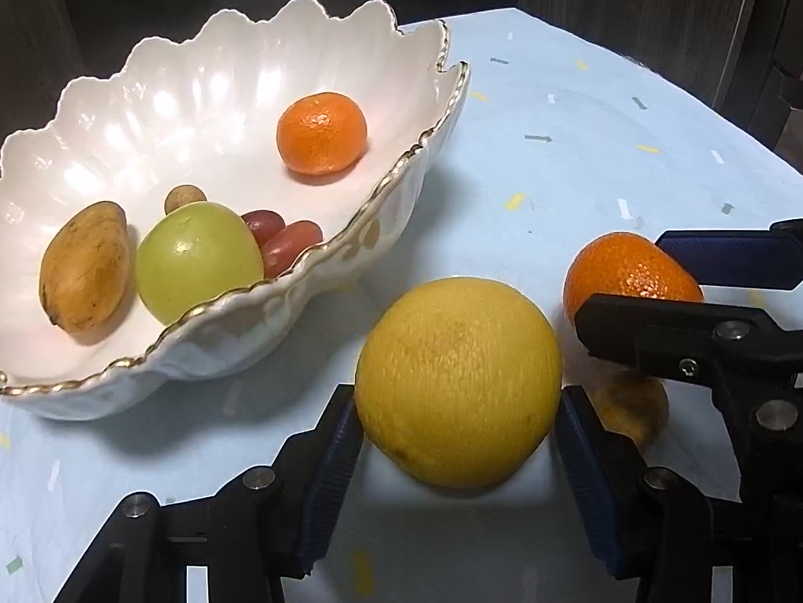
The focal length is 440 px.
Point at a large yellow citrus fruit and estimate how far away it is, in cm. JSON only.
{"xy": [461, 365], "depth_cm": 9.2}
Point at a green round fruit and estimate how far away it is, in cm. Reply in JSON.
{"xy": [203, 252], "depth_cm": 12.3}
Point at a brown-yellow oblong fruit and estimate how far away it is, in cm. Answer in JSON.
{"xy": [84, 275], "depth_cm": 12.6}
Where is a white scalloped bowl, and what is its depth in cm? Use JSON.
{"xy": [195, 110], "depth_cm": 23.9}
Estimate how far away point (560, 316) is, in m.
0.164
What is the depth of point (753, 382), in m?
0.065
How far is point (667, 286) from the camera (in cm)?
11.3
